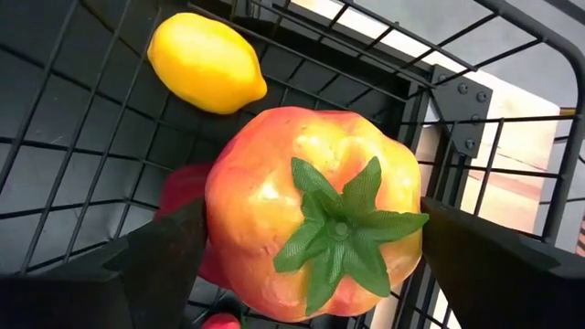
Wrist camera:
> Which piece, right or left, would the orange-red tomato at [311, 215] land in if the picture were sliced top to bottom at a point between the yellow lemon at [206, 62] and the orange-red tomato at [311, 215]?
A. right
B. left
A
> If a scanner read this picture from top to bottom, which of the yellow lemon at [206, 62] or the orange-red tomato at [311, 215] would get scanned first?
A. the orange-red tomato
B. the yellow lemon
B
> Reading the picture like a line of English text, which of the yellow lemon at [206, 62] or the orange-red tomato at [311, 215] would you reach last?
A. the orange-red tomato
B. the yellow lemon
A
